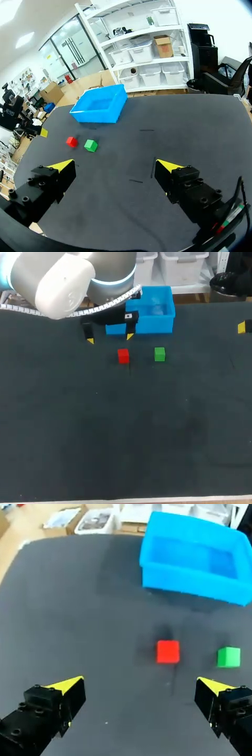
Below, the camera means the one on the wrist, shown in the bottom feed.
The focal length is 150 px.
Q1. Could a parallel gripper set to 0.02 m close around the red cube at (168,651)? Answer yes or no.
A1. no

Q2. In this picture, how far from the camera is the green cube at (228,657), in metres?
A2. Roughly 0.210 m.

